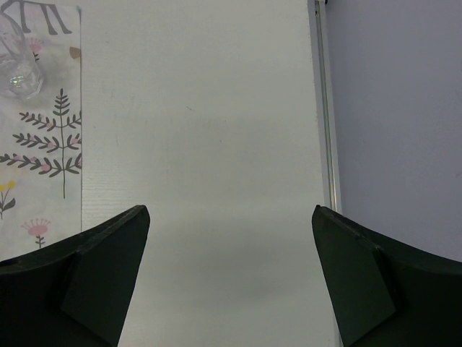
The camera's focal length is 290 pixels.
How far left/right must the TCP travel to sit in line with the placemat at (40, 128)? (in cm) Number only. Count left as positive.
19.8
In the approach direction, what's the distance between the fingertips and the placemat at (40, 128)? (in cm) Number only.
14.5
